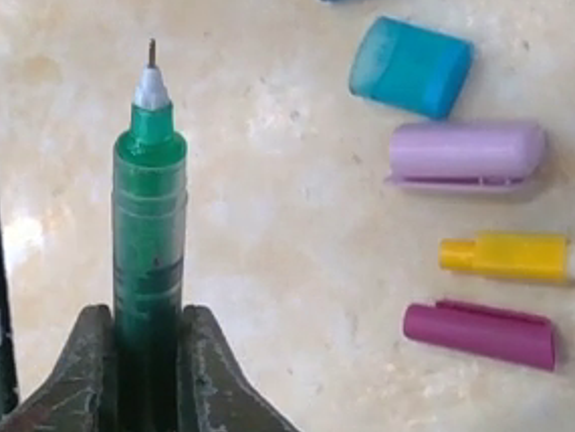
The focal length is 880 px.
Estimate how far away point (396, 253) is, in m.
0.27
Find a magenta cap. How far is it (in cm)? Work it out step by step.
Location: (503, 334)
Opposite edges: (407, 313), (556, 346)
Size in the image = √((556 − 407)² + (346 − 313)²) = 153 px
Actual size ≈ 4.1 cm
Distance from the camera = focal length × actual size ÷ size in the image = 880 × 4.1 ÷ 153 = 23.6 cm
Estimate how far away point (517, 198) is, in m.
0.25
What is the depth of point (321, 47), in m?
0.30
